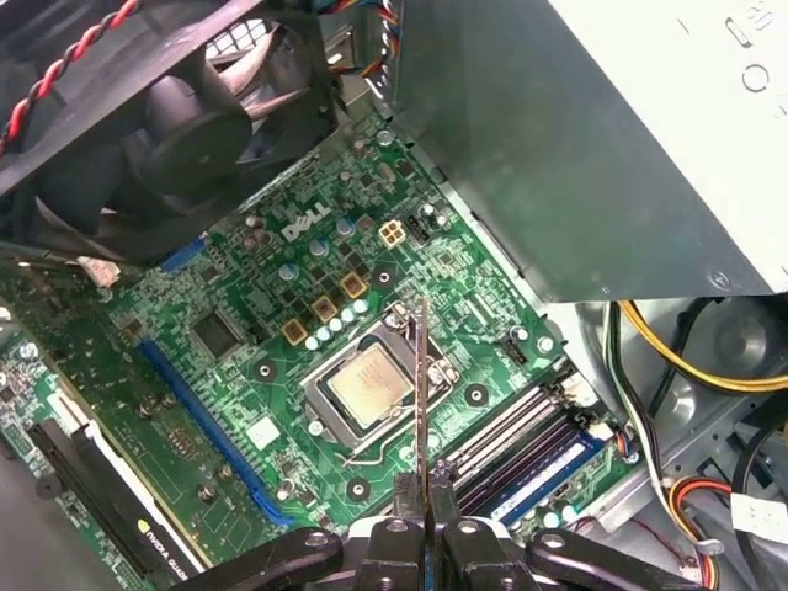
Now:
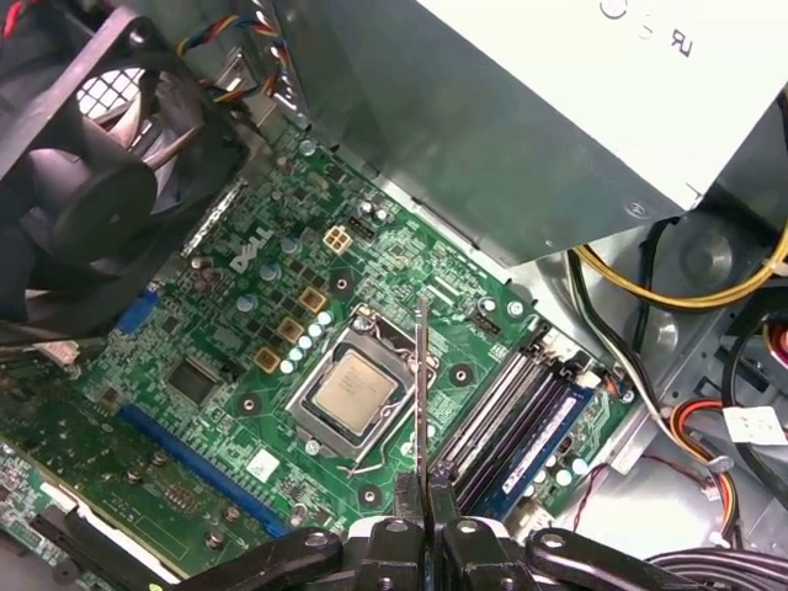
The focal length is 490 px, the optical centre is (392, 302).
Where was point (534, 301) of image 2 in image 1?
[564, 341]
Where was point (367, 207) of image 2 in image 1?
[429, 210]
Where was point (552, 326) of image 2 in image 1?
[577, 371]
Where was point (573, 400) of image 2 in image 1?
[581, 447]
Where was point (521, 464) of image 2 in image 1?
[515, 497]
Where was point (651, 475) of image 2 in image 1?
[634, 540]
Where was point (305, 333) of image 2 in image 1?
[338, 315]
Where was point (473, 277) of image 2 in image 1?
[512, 303]
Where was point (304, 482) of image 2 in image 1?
[299, 459]
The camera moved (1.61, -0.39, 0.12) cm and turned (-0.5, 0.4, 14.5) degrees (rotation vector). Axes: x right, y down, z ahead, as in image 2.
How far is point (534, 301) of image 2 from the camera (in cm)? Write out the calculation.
In image 1: (564, 341)
Lens distortion: small
Without the rotation = (564, 341) rotated by (0.5, -0.4, -14.5) degrees = (564, 293)
Parallax in x = 564 - 534 = 30 px
Pixels from centre = 564 - 392 = 172 px
Depth = (focal length * move right - pixels from centre * move ahead) / parallax = (490 * 1.61 - 172 * 0.12) / 30 = (788.9 - 20.64) / 30 = 768.26 / 30 = 25.6 cm
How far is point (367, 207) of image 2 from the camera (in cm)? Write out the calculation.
In image 1: (429, 210)
Lens distortion: small
Without the rotation = (429, 210) rotated by (0.5, -0.4, -14.5) degrees = (401, 200)
Parallax in x = 401 - 367 = 34 px
Pixels from centre = 401 - 392 = 9 px
Depth = (focal length * move right - pixels from centre * move ahead) / parallax = (490 * 1.61 - 9 * 0.12) / 34 = (788.9 - 1.08) / 34 = 787.82 / 34 = 23.2 cm
